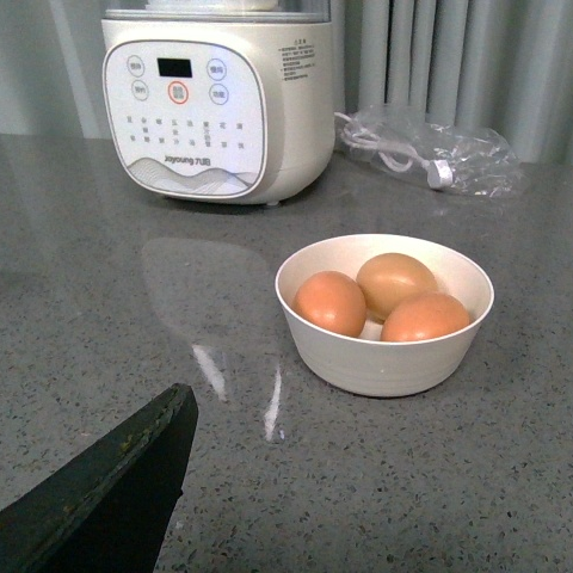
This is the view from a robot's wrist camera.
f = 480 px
How far should the hand move laterally to line up with the white bowl at (383,359)? Use cm.
=> 1.1 cm to the right
